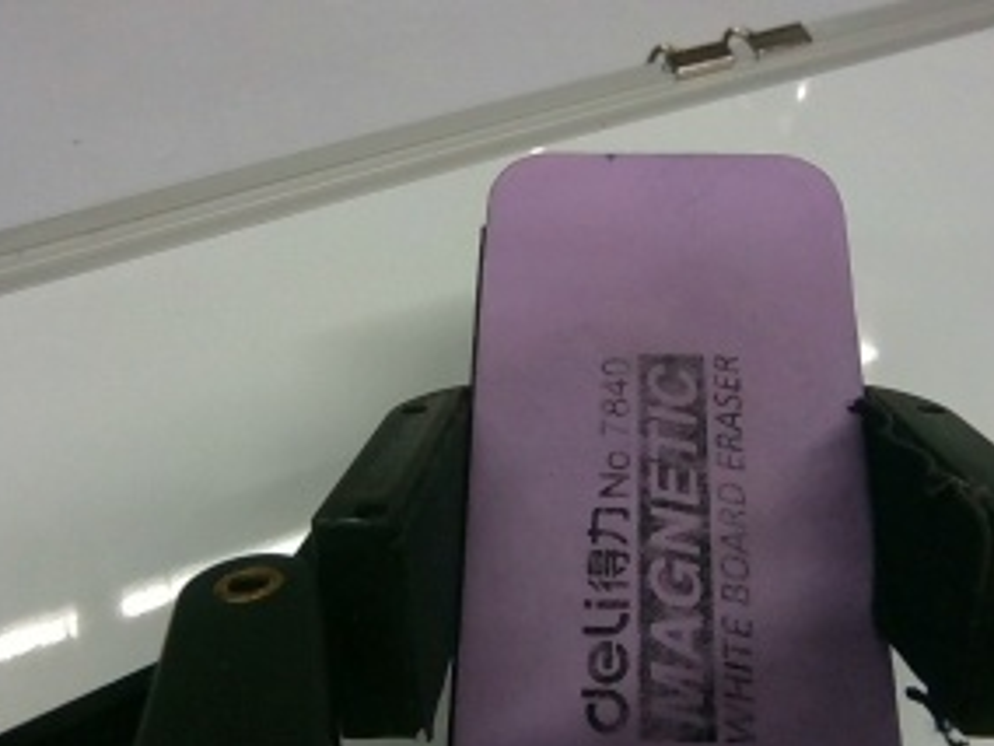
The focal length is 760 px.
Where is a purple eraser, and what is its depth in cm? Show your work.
Pixel: (677, 702)
Edge pixels: (470, 497), (866, 497)
Size in pixels = 866 - 470 = 396 px
Real size: about 4.5 cm
Depth = focal length * real size / size in pixels = 760 * 4.5 / 396 = 8.6 cm
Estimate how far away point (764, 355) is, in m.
0.092
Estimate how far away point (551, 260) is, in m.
0.096
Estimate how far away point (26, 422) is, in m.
0.160
